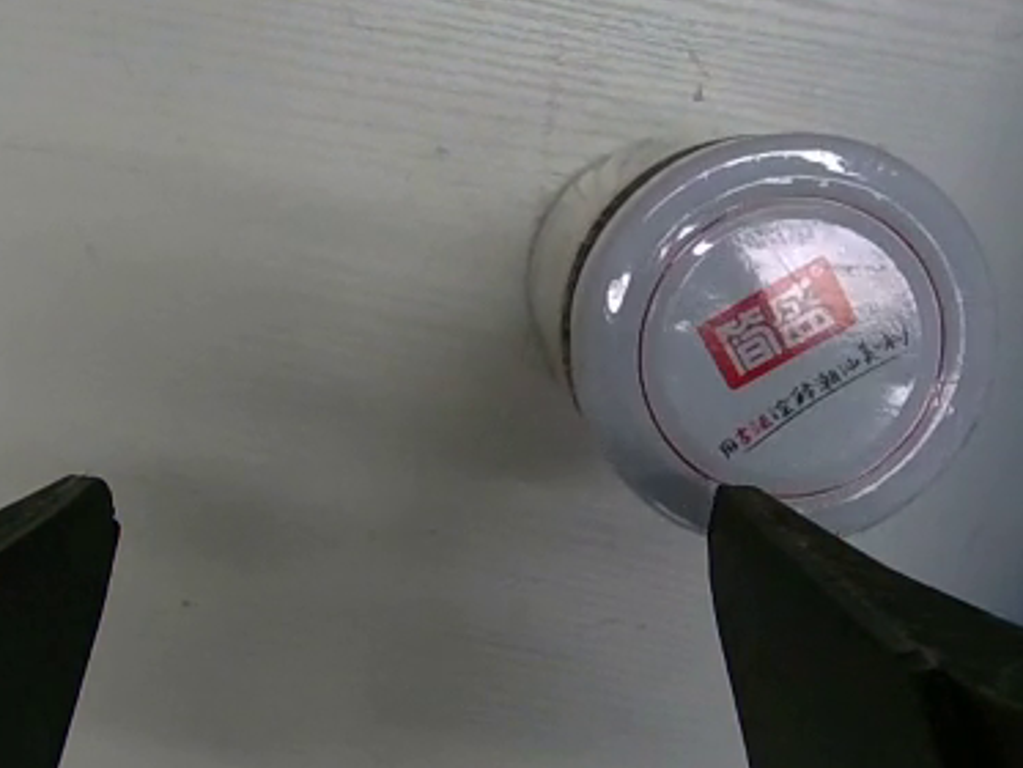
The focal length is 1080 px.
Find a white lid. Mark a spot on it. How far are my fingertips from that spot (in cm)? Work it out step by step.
Where the fingertips would meet: pixel (403, 507), depth ≈ 14.9 cm
White lid: pixel (783, 314), depth ≈ 15.3 cm
Forward = object depth - fingertip depth = 15.3 - 14.9 = 0.4 cm
Right of the fingertips ≈ 5.4 cm
Down from the fingertips ≈ -2.7 cm
Distance = √(forward² + right² + down²) = √(0.4² + 5.4² + (-2.7)²) = 6.1 cm
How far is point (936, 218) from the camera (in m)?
0.151
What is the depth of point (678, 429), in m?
0.157
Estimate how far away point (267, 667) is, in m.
0.267
